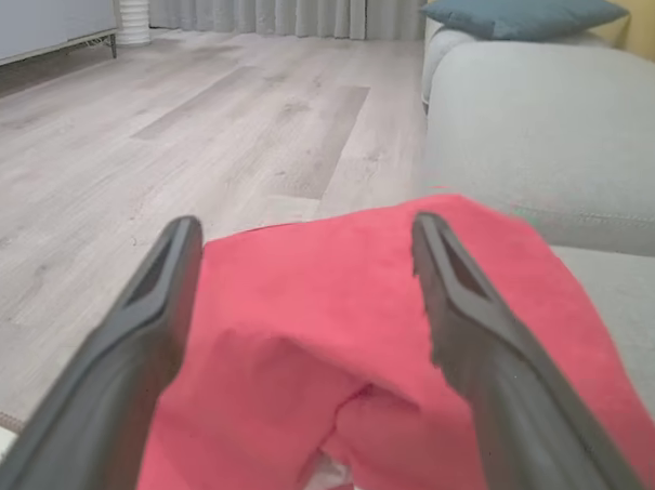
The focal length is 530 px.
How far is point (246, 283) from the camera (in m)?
0.256
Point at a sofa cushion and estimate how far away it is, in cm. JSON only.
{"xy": [578, 138], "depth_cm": 74.1}
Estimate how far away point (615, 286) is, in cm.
40.2
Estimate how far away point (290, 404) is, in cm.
21.0
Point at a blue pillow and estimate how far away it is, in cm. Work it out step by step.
Location: (521, 12)
Endpoints: (422, 11), (627, 11)
Apparent size = 627 − 422 = 205 px
Actual size ≈ 63.7 cm
Depth = focal length × actual size / apparent size = 530 × 63.7 / 205 = 164.7 cm
